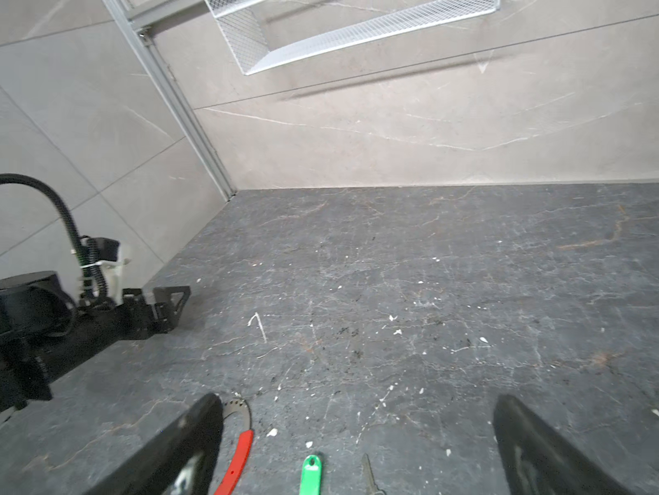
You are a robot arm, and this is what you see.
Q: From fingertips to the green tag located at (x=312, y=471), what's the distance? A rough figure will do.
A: 27 cm
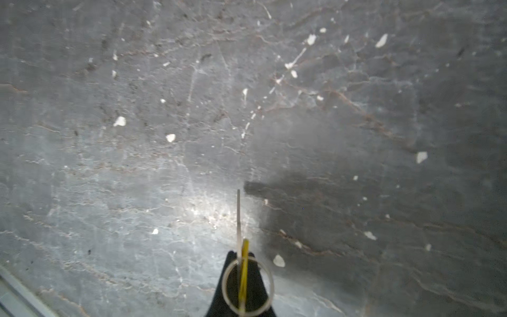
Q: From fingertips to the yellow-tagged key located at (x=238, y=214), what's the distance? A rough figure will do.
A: 3 cm
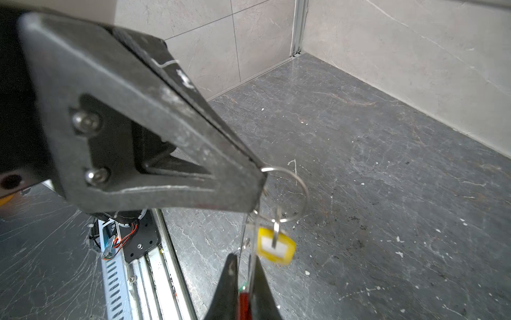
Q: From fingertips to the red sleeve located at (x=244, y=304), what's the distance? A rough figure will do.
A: 3 cm
